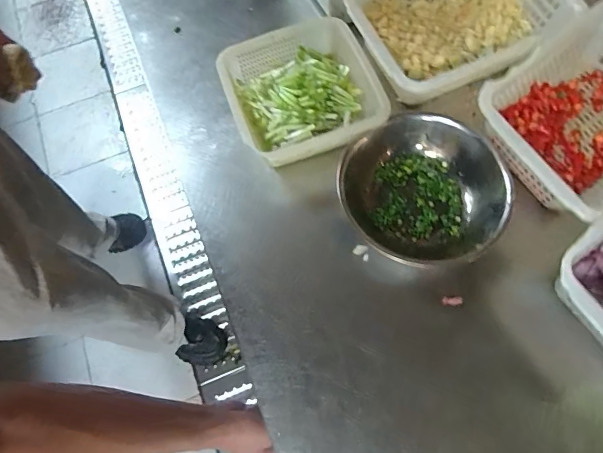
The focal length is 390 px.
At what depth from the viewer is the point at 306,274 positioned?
18.12 inches

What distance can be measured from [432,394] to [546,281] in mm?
198

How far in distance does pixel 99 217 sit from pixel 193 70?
836 millimetres

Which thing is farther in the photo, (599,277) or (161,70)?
(161,70)

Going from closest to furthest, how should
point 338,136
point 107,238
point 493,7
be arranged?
1. point 338,136
2. point 493,7
3. point 107,238

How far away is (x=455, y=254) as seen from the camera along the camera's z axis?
408 millimetres

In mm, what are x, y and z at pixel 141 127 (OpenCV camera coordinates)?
(-631, -387, 1540)

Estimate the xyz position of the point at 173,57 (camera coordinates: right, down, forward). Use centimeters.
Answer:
(-18.9, -25.0, 57.8)

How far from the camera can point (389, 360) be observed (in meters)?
0.414

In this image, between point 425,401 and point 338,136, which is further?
point 338,136

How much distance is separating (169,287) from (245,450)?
86.9cm

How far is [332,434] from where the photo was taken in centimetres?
39.2

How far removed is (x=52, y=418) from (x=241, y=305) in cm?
20.4

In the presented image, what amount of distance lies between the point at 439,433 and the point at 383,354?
3.45 inches

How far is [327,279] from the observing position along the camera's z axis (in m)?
0.458

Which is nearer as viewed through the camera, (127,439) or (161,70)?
(127,439)

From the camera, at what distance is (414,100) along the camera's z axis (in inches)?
20.64

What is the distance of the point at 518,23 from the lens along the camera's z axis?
533 millimetres

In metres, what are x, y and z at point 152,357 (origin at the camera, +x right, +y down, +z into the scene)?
(-0.441, 0.387, 1.160)

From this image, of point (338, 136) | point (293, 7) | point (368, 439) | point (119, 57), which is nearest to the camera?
point (368, 439)

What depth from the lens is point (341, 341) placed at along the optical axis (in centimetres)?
42.5

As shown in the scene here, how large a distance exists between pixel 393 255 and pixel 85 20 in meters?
1.907

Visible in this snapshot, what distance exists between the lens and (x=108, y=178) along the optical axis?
1.432m
